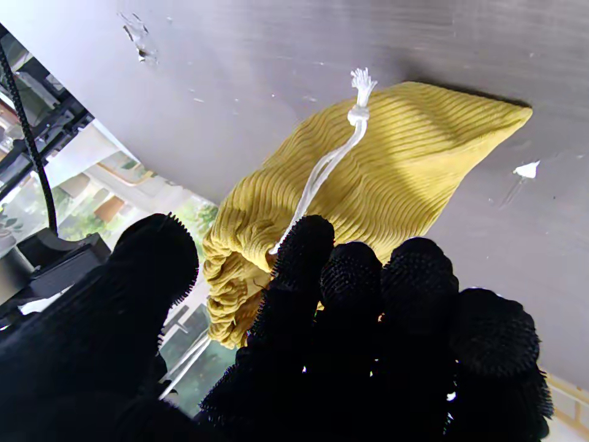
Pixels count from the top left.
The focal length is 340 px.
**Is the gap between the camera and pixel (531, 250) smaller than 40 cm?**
Yep

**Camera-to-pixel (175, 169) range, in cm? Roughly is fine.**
85 cm

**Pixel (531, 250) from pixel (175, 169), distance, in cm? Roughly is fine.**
77 cm

